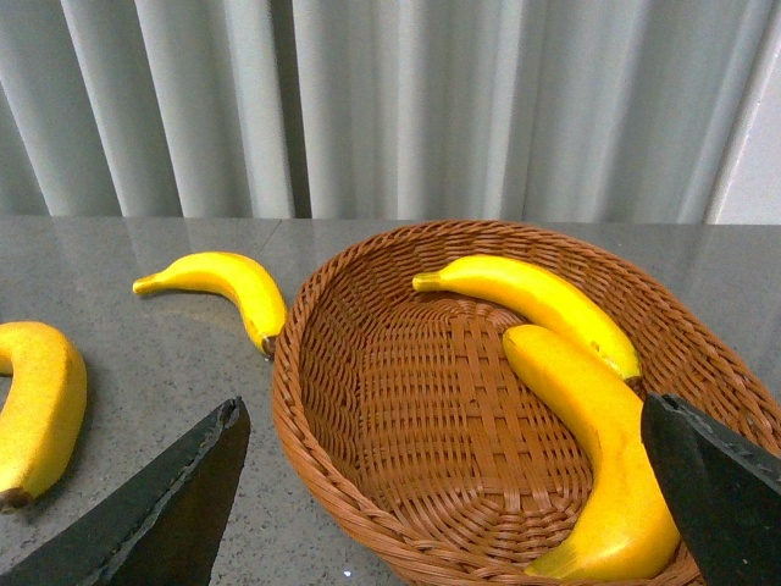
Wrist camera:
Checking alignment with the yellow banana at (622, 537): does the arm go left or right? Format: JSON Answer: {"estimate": "right"}
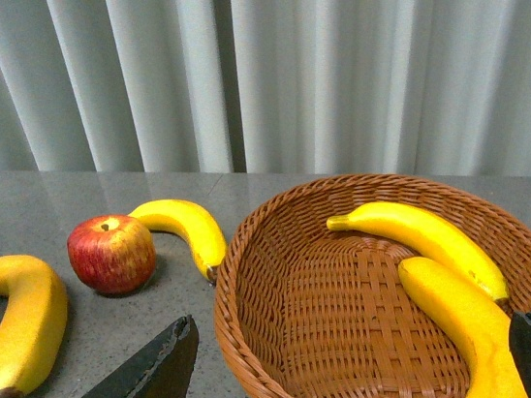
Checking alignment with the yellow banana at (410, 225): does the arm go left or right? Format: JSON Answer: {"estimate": "right"}
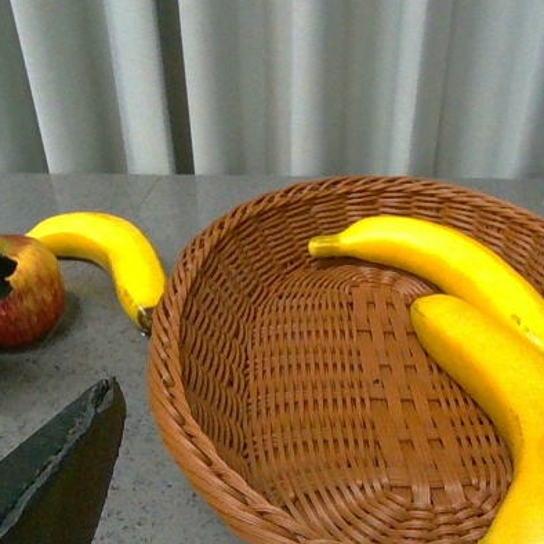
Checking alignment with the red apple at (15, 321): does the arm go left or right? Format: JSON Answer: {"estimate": "left"}
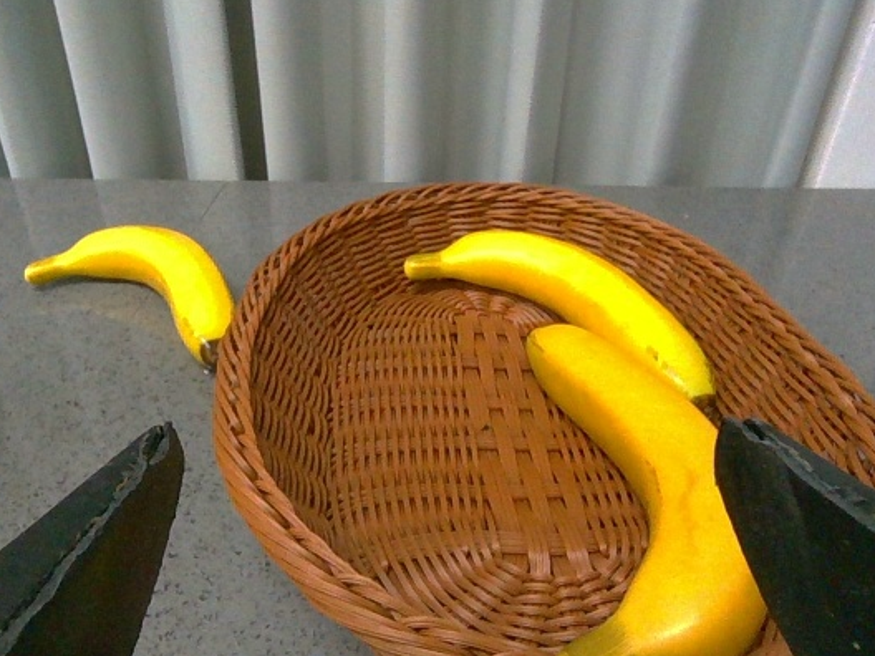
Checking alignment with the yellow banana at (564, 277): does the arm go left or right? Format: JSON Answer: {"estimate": "right"}
